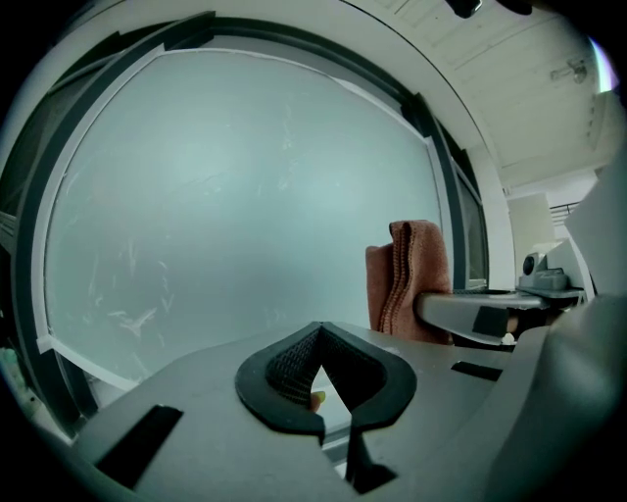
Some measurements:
[INFO] distance camera to the point at <440, 162>: 651 millimeters.
[INFO] viewer distance to the point at <360, 302>: 396 millimeters.
[INFO] distance between the point at <337, 175> and the point at <288, 314>: 391 millimeters.
